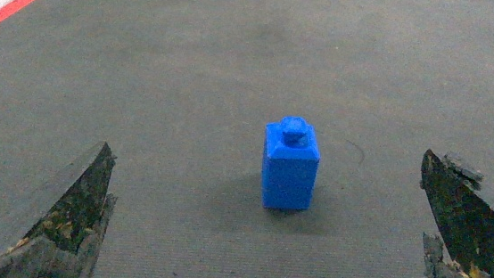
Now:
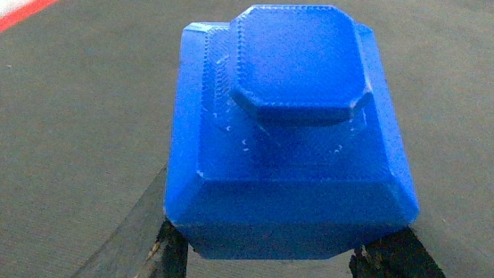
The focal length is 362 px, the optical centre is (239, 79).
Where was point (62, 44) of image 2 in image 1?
[36, 47]
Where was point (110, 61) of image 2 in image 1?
[88, 55]
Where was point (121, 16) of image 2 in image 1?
[89, 17]
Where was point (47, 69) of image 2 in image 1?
[27, 68]
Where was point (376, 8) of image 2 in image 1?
out of view
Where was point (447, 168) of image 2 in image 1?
[408, 102]
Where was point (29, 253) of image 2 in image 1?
hidden
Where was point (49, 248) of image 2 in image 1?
hidden
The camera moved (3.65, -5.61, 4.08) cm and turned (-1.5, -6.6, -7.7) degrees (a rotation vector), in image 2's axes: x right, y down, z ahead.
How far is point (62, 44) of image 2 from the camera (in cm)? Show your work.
Same point in image 1: (36, 47)
Lens distortion: small
Corrected for the turn = (36, 47) rotated by (1.5, 6.6, 7.7) degrees = (93, 17)
Disparity in x = 93 − 62 = 31 px
Pixels from centre = 93 − 239 = -146 px
Depth = (focal length × move right − pixels from centre × move ahead) ÷ disparity = (362 × 3.65 − (-146) × 4.08) ÷ 31 = (1321.3 − (-595.68)) ÷ 31 = 1916.98 ÷ 31 = 61.8 cm
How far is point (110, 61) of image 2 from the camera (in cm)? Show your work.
Same point in image 1: (88, 55)
Lens distortion: small
Corrected for the turn = (88, 55) rotated by (1.5, 6.6, 7.7) degrees = (139, 30)
Disparity in y = 30 − 61 = -31 px
Pixels from centre = 30 − 79 = -49 px
Depth = (focal length × move down − pixels from centre × move ahead) ÷ disparity = (362 × (-5.61) − (-49) × 4.08) ÷ (-31) = (-2030.82 − (-199.92)) ÷ (-31) = -1830.9 ÷ (-31) = 59.1 cm
